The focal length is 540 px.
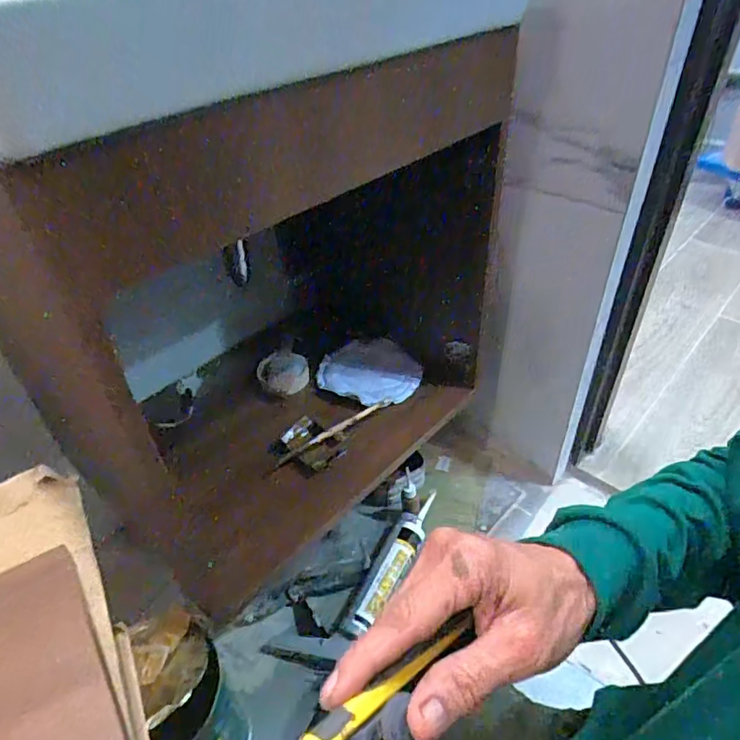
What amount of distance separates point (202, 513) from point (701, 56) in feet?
3.168

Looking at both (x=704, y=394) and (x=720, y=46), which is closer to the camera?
(x=720, y=46)

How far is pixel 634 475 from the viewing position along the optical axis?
3.584ft

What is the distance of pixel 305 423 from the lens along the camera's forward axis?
86.2 centimetres

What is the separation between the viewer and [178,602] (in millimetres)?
872

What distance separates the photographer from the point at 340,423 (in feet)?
2.813

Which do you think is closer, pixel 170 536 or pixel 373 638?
pixel 373 638

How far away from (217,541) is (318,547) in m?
0.168

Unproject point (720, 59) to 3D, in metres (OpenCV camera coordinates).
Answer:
(0.485, -0.430, 0.750)

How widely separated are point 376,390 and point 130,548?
0.458m

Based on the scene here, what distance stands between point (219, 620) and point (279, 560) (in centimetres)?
12.9

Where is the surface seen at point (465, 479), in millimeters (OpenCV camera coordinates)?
(205, 234, 1160)

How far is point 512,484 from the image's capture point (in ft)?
3.546

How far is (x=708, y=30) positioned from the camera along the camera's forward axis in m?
0.690

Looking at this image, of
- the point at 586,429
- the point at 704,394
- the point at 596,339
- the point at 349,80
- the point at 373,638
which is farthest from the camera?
the point at 704,394

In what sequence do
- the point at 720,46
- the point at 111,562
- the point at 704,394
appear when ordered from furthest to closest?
the point at 704,394 > the point at 111,562 > the point at 720,46

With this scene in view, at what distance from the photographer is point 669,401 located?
1182 millimetres

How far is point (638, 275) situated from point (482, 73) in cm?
47.7

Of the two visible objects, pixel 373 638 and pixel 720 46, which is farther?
pixel 720 46

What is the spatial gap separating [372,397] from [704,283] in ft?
4.549

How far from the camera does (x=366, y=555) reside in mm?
921

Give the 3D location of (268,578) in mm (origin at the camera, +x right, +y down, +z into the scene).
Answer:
(-168, 348, 903)

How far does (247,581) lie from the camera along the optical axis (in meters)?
0.898
